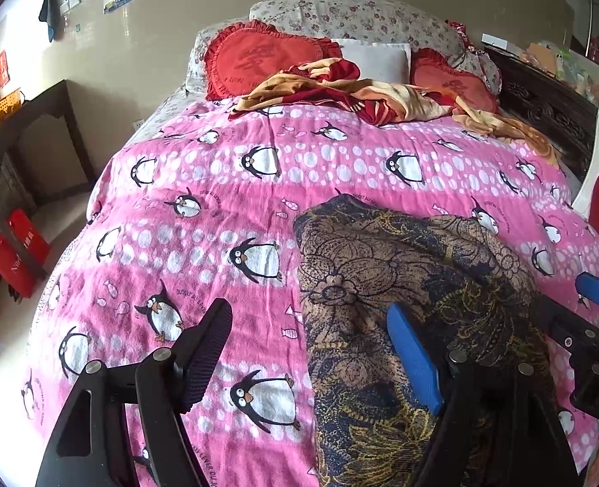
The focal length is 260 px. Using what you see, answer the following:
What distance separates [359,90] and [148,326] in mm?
492

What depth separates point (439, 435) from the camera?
0.142ft

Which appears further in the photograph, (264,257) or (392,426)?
(264,257)

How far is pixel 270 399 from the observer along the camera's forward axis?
0.561ft

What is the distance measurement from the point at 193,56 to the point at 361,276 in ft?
3.238

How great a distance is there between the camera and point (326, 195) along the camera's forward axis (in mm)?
304

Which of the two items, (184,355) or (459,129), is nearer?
(184,355)

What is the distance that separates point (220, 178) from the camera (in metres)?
0.314

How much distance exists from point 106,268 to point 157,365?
0.226 m

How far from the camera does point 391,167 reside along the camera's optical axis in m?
0.309

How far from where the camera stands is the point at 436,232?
21.7cm

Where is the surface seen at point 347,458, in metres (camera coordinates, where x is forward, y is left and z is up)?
(0.111, -0.027, -0.128)

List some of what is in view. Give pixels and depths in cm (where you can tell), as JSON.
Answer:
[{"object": "white pillow", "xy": [375, 57], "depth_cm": 64.8}, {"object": "dark cabinet", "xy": [551, 106]}, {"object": "pink penguin bedspread", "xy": [229, 185], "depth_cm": 30.8}, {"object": "dark side table", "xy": [32, 135]}]

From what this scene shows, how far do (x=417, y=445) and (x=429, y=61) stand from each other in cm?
110.0

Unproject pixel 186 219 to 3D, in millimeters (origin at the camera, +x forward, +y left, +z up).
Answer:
(270, 128, 27)

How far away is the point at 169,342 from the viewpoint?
0.632ft

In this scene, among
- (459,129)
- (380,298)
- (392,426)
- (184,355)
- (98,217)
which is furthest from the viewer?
(459,129)

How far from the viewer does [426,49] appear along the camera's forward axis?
68.9 cm
